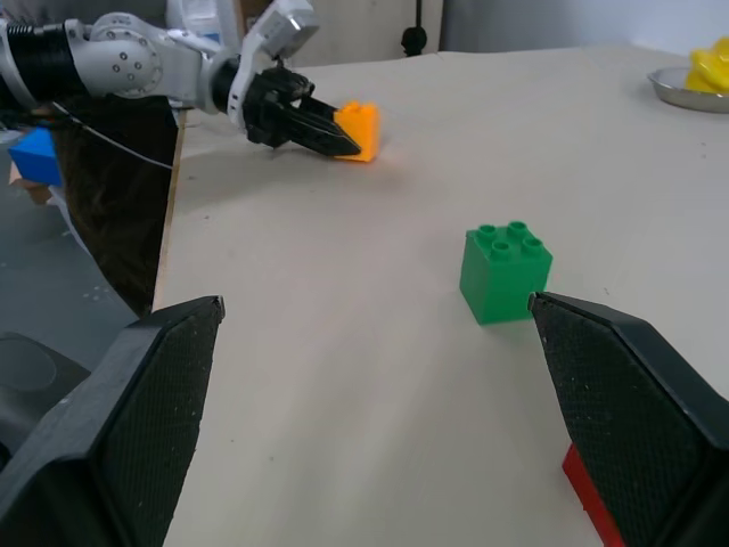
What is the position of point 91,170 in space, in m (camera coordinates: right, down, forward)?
(-0.523, -0.197, 0.873)

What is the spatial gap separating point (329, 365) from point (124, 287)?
98.3 cm

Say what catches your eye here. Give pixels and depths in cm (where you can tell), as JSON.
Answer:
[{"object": "green cube", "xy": [506, 271], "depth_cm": 21.5}, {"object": "red cube", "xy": [590, 496]}]

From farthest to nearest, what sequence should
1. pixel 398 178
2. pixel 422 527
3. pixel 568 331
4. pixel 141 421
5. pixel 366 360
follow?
1. pixel 398 178
2. pixel 366 360
3. pixel 422 527
4. pixel 568 331
5. pixel 141 421

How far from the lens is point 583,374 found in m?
0.082

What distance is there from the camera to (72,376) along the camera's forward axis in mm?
405

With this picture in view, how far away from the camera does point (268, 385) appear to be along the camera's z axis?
0.663 feet

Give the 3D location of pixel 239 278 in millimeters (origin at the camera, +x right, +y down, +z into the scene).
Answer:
(-70, 5, 267)

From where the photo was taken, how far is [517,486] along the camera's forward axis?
161 millimetres

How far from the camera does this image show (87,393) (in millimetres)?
62

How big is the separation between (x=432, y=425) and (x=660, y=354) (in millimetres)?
127

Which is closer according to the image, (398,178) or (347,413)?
(347,413)

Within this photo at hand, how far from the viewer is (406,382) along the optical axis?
20.2cm

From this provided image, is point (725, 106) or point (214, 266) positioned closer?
point (214, 266)

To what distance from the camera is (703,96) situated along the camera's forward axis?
49.2cm

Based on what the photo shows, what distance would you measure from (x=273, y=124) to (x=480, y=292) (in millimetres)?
239

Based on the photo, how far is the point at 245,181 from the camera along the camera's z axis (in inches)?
14.49

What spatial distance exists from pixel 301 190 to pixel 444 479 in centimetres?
24.8
